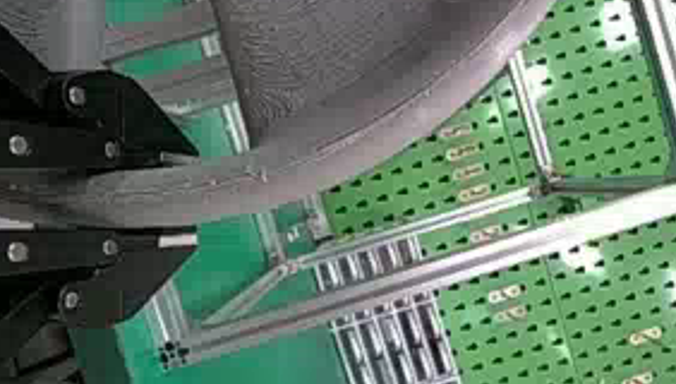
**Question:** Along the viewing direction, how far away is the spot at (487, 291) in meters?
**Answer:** About 1.190 m from the camera.

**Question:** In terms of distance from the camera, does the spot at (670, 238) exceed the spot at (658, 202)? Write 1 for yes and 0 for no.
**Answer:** 1

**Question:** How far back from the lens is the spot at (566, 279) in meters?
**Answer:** Approximately 1.171 m.

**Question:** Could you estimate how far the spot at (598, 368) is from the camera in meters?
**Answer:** 1.167 m.

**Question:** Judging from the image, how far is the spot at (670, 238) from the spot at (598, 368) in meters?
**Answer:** My estimate is 0.357 m.

